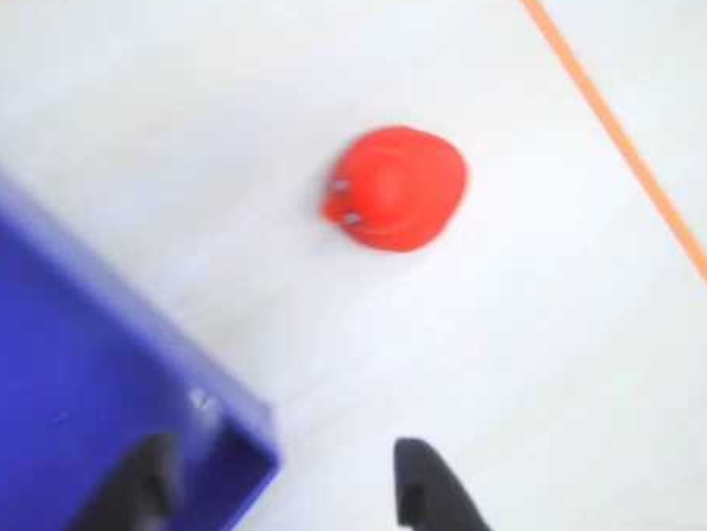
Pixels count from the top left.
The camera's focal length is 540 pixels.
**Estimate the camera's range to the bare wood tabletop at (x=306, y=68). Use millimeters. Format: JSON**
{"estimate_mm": 237}

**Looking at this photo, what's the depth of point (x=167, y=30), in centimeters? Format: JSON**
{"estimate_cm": 22.7}

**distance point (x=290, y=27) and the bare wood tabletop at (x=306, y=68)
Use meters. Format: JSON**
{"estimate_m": 0.019}

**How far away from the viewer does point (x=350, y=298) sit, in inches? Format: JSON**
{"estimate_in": 9.1}

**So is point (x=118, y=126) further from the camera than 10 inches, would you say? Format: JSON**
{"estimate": false}

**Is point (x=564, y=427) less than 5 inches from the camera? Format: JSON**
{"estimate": false}

